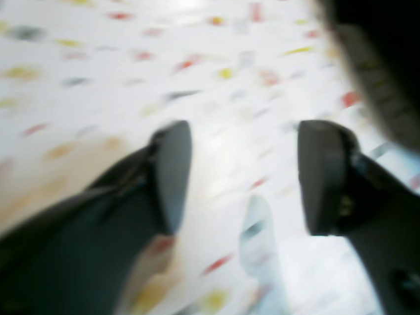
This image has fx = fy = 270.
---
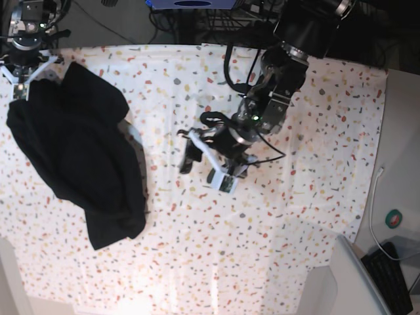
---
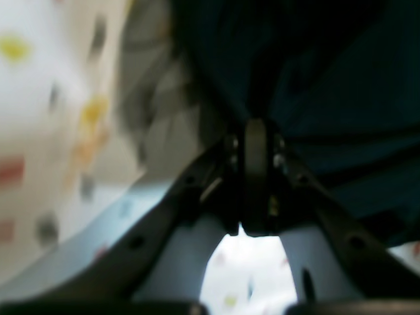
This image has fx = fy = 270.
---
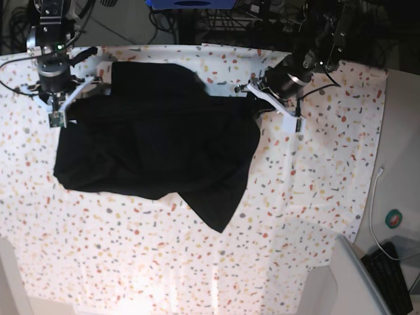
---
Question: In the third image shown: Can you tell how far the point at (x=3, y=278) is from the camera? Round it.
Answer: Roughly 0.12 metres.

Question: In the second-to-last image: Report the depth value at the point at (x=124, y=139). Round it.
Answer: Its depth is about 0.13 metres.

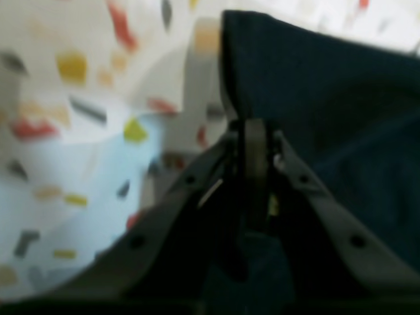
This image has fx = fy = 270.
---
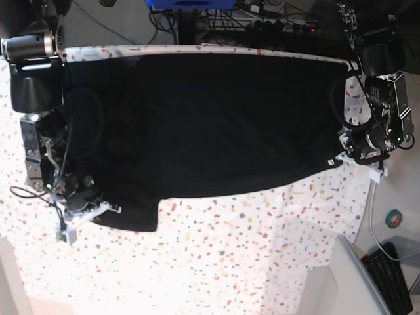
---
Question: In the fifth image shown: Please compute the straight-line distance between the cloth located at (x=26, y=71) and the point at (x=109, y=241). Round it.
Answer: ~0.09 metres

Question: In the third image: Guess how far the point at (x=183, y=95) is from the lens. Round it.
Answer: The camera is 0.14 metres from the point at (x=183, y=95).

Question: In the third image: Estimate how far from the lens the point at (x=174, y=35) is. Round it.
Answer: It's 0.14 metres away.

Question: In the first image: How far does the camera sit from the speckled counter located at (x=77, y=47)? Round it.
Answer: It's about 0.20 metres away.

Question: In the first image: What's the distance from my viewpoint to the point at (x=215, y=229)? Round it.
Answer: Looks like 0.17 metres.

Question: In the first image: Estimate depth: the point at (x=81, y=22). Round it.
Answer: Its depth is about 0.20 metres.

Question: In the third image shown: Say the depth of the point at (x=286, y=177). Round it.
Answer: Around 0.09 metres.

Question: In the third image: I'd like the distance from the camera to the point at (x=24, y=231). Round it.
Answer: Depth: 0.12 metres.

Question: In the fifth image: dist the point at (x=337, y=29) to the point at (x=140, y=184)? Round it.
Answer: My estimate is 0.13 metres.

